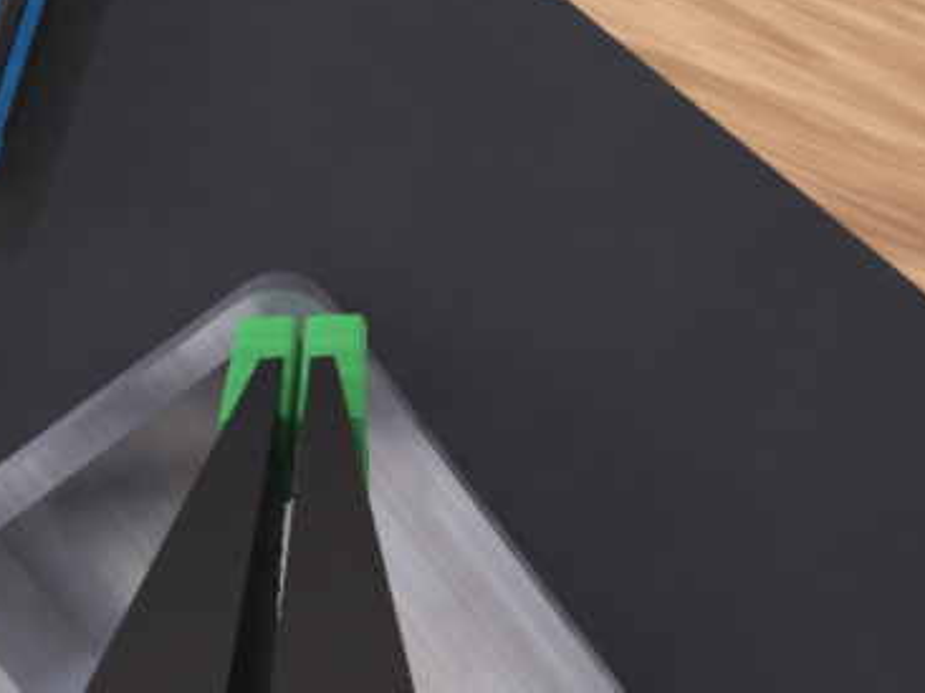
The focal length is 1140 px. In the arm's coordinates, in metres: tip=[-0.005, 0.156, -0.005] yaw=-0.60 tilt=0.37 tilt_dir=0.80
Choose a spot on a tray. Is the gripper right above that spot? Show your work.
Tray: pixel (125, 502)
Where the gripper would land: (302, 329)
Offset right in the picture ≈ -0.036 m
Offset up in the picture ≈ -0.036 m
Picture right, in the arm's axes = (cos(yaw), sin(yaw)) = (cos(-0.60), sin(-0.60)) = (0.825, -0.565)
Picture up, in the arm's axes = (-sin(yaw), cos(yaw)) = (0.565, 0.825)
Move = offset right × picture right + offset up × picture up = -0.036 × (0.825, -0.565) + (-0.036) × (0.565, 0.825) = (-0.050, -0.009) m
Goal = tip + move = (-0.005, 0.156) + (-0.050, -0.009) = (-0.055, 0.147) m
Length of the move = √((-0.050)² + (-0.009)²) = 0.051 m
Lined up (within 0.02 m)? 0.051 ≥ 0.02, so no
